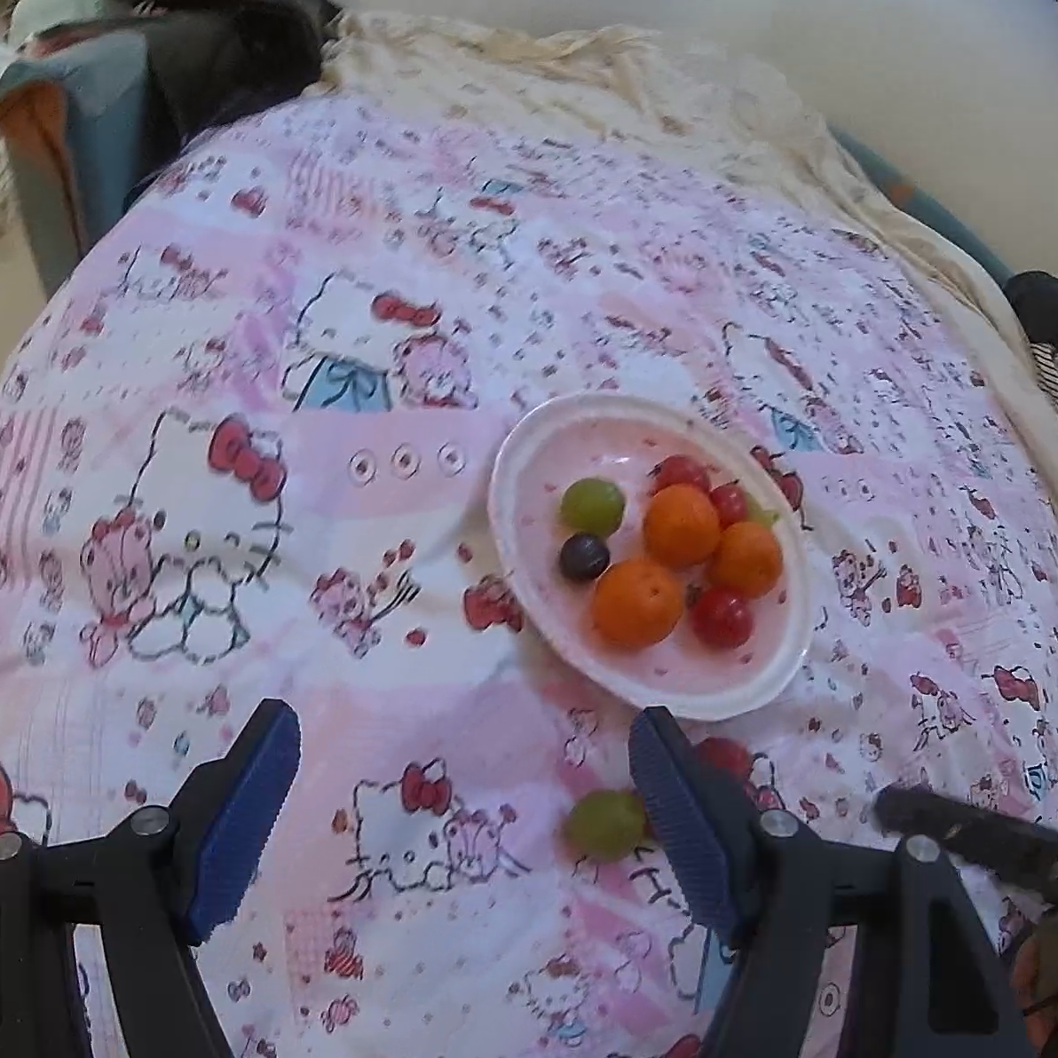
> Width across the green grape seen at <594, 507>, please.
Best guess: 3.2 cm.
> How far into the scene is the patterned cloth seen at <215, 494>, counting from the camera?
Close to 23.5 cm.
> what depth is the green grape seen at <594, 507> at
About 27.3 cm.
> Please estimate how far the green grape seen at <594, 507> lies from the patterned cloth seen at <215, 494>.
Straight line: 18.6 cm.
